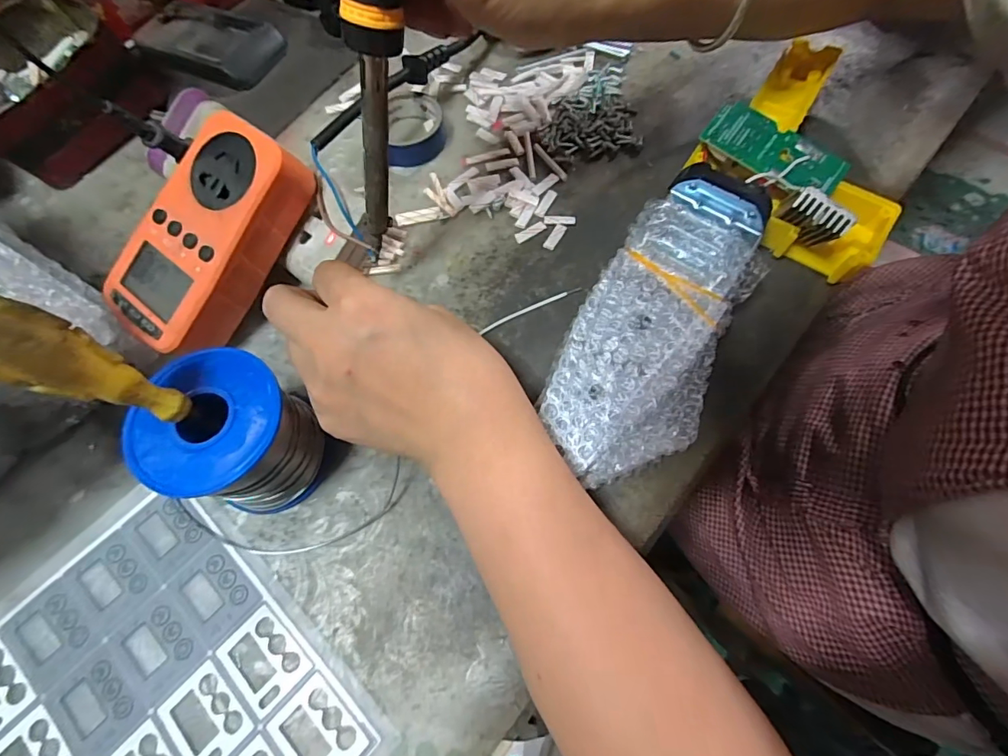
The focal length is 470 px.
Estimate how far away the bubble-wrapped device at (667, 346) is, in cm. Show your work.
Opposite edges: (722, 172), (587, 488)
Physical size ≈ 18.4 cm
Size in the image = √((722 - 587)² + (488 - 172)²) = 344 px
Distance = focal length × physical size / size in the image = 470 × 18.4 / 344 = 25.1 cm
